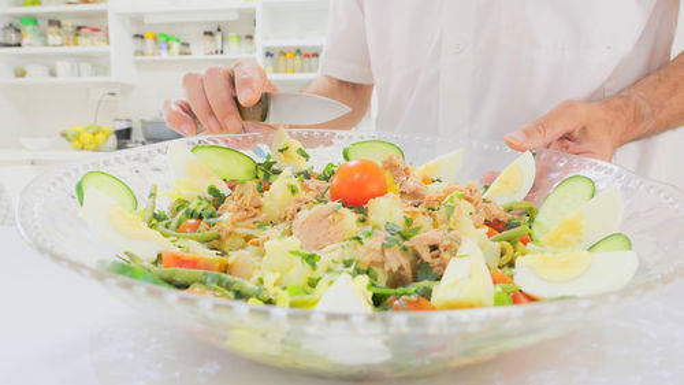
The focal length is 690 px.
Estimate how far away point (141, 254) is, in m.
0.340
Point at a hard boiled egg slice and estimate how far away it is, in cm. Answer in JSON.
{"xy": [575, 273], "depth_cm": 30.6}
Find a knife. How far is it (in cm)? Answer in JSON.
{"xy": [293, 108], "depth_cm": 48.9}
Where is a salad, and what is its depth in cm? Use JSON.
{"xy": [360, 229], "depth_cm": 35.7}
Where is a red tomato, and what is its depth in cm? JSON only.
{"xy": [357, 182], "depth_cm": 38.2}
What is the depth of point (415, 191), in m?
0.403
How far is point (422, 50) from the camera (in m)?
0.636
